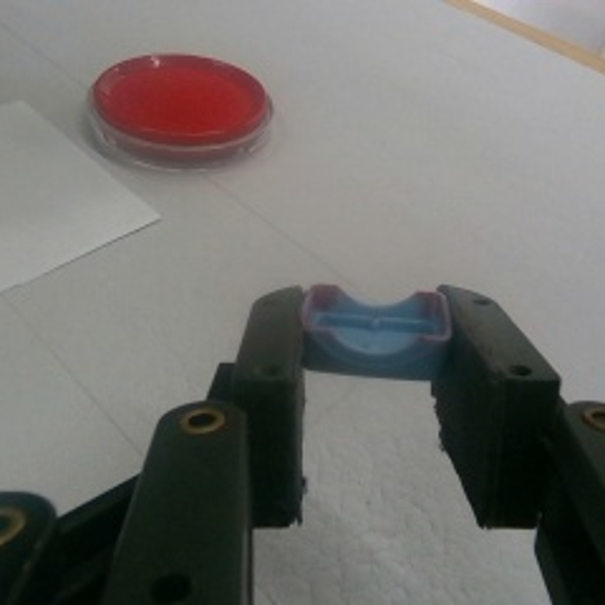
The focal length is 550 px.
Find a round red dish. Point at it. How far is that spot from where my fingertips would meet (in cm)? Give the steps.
Where the fingertips would meet: pixel (365, 333), depth ≈ 11.2 cm
Round red dish: pixel (180, 107), depth ≈ 23.8 cm
Ahead = object depth − fingertip depth = 23.8 − 11.2 = 12.6 cm
Right of the fingertips ≈ -7.0 cm
Down from the fingertips ≈ -9.1 cm
Distance = √(ahead² + right² + down²) = √(12.6² + (-7.0)² + (-9.1)²) = 17.0 cm
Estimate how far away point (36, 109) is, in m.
0.243
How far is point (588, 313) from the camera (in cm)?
20.6
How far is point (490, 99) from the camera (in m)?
0.318
